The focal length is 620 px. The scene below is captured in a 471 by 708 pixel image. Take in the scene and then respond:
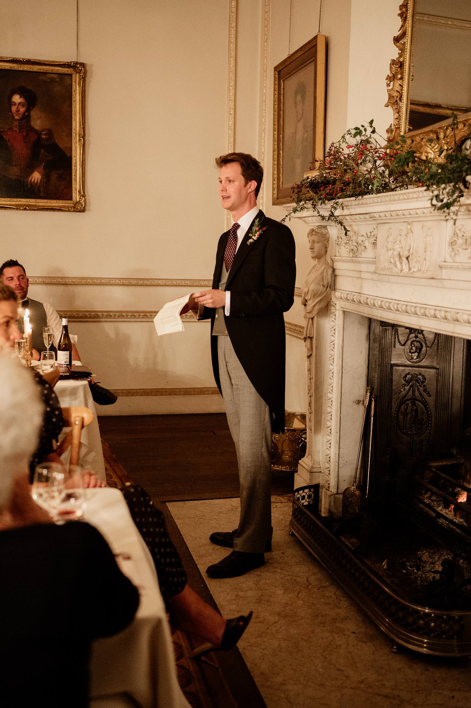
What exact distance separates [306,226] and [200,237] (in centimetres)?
156

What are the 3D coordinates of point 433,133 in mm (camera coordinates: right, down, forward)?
(874, -975, 2752)

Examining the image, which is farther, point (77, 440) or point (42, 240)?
point (42, 240)

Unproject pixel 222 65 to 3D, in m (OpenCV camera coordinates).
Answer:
(-0.12, -2.67, 5.75)

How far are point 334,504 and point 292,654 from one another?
1169 millimetres

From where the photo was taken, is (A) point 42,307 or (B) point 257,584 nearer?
(B) point 257,584

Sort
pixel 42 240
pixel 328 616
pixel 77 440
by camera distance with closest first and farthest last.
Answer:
pixel 77 440, pixel 328 616, pixel 42 240

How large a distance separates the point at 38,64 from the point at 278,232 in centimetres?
369

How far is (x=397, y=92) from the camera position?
3.06m

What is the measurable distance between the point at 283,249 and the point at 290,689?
1.75 metres

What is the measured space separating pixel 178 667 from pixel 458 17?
2.83m

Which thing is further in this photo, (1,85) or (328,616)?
(1,85)

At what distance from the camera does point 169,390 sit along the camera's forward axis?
237 inches

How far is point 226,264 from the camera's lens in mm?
2969

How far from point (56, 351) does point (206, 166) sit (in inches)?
110

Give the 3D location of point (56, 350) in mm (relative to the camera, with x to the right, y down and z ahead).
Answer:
(-1124, -24, 3910)

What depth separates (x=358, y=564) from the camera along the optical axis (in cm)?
263

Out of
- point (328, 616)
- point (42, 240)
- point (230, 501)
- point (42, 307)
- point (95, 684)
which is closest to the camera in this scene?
point (95, 684)

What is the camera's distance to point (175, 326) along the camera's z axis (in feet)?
8.66

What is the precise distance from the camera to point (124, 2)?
5.48 m

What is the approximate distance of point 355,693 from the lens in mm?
2119

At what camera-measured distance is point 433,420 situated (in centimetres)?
331

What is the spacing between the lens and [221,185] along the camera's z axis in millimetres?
2846
